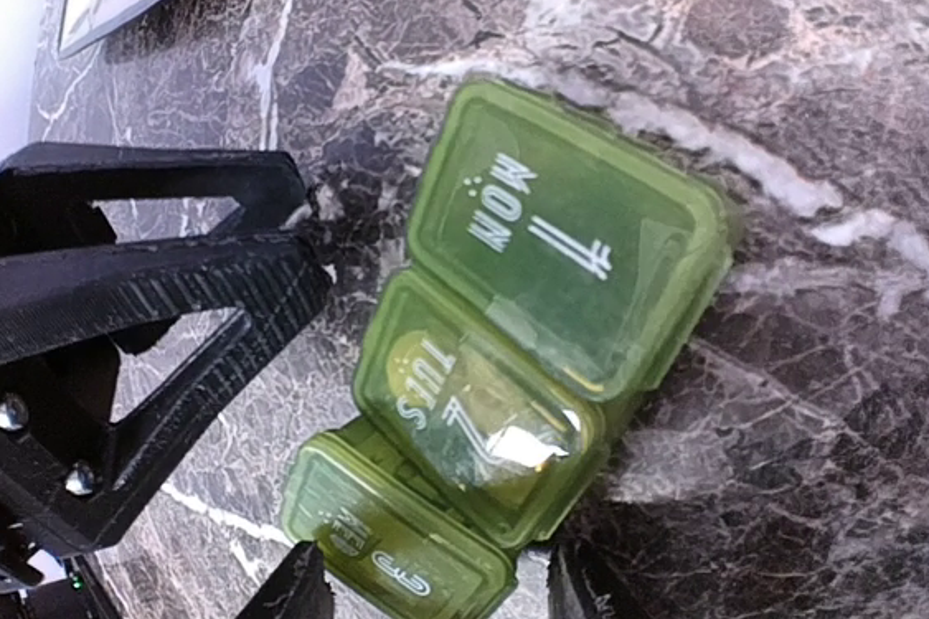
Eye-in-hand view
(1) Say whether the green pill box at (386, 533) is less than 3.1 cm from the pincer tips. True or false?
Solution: True
